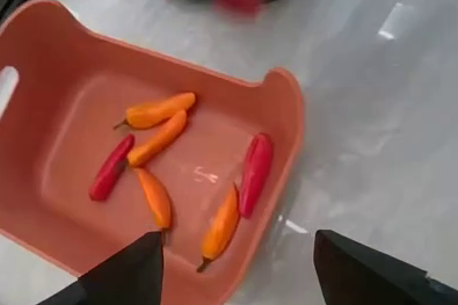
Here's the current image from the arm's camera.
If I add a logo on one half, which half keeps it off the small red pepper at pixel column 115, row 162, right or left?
right
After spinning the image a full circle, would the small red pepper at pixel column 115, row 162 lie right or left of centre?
left
